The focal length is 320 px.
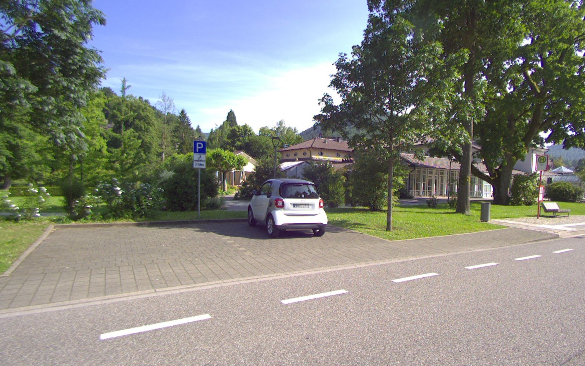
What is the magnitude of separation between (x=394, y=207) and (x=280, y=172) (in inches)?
552

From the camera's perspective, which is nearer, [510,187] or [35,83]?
[35,83]

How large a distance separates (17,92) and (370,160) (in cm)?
1275

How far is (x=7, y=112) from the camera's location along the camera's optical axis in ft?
20.5

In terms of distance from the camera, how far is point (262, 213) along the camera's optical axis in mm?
9146

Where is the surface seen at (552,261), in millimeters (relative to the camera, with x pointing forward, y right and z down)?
(6891, 5711, 1661)

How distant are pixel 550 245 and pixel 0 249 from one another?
13171mm

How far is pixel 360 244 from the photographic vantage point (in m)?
8.07

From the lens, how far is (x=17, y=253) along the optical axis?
19.7 ft

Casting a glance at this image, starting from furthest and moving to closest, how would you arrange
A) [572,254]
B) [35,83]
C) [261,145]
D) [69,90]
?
[261,145]
[572,254]
[35,83]
[69,90]

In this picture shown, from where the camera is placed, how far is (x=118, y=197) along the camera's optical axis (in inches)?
387

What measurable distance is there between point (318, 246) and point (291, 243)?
2.29 ft

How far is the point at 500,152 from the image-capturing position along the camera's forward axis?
77.3 feet

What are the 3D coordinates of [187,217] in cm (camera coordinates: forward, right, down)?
(1034, -337, 108)

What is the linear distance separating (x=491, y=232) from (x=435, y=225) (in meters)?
1.72

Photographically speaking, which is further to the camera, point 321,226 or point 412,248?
point 321,226

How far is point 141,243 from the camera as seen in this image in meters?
7.08

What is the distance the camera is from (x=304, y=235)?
348 inches

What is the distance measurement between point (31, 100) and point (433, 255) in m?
9.55

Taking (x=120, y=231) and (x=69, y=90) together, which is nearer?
(x=69, y=90)

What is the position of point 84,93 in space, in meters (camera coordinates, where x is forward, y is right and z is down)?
(7.36, -4.70, -1.94)

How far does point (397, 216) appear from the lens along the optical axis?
1331 centimetres

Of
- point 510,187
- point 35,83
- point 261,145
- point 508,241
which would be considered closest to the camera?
point 35,83
